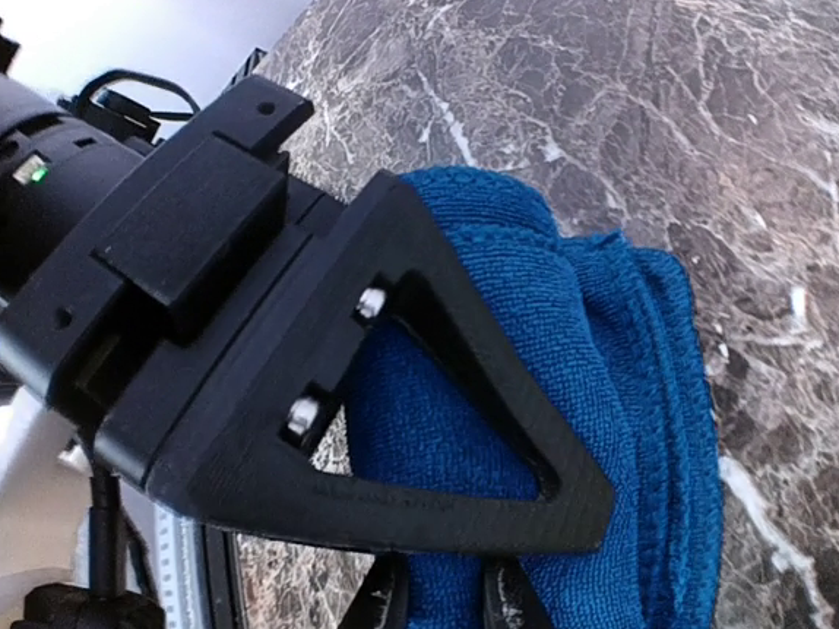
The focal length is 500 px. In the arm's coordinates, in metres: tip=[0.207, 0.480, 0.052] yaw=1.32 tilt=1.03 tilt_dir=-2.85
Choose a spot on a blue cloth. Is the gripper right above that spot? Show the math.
Blue cloth: at (627, 590)
Going straight down, the gripper lands at: (445, 568)
Error right in the image: about 0.031 m
Error up in the image: about -0.007 m
Image right, in the arm's axes = (cos(yaw), sin(yaw)) = (cos(1.32), sin(1.32)) = (0.248, 0.969)
Image up, in the arm's axes = (-sin(yaw), cos(yaw)) = (-0.969, 0.248)
Move = error right * image right + error up * image up = 0.031 * (0.248, 0.969) + (-0.007) * (-0.969, 0.248) = (0.014, 0.028) m
Goal = tip + move = (0.207, 0.480) + (0.014, 0.028) = (0.221, 0.508) m
Length of the move = sqrt(0.014^2 + 0.028^2) = 0.031 m
Lined up (within 0.02 m)? 0.031 >= 0.02, so no
